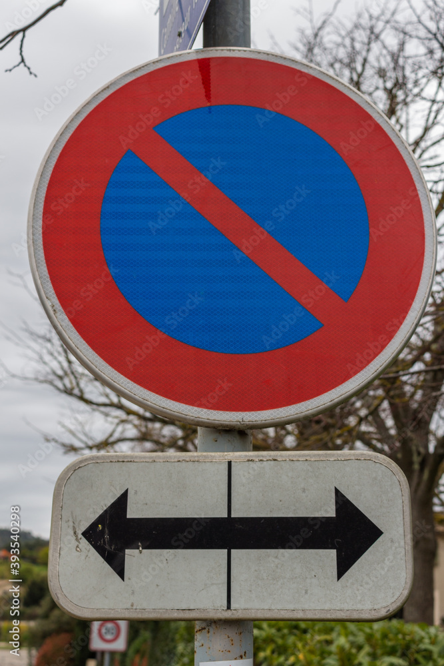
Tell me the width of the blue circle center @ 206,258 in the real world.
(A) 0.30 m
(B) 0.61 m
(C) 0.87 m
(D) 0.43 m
(D)
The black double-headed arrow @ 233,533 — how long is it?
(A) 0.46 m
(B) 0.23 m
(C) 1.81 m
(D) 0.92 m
(A)
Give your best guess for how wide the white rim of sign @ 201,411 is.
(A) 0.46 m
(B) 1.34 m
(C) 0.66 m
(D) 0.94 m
(C)
